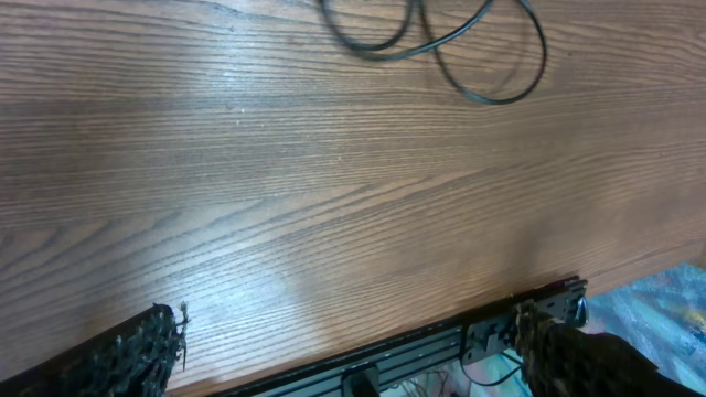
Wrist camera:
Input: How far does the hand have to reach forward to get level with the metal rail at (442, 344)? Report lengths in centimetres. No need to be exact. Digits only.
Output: 27
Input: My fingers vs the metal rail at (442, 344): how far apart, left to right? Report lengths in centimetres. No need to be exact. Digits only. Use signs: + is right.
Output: +12
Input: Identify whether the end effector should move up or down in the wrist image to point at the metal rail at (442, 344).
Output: down
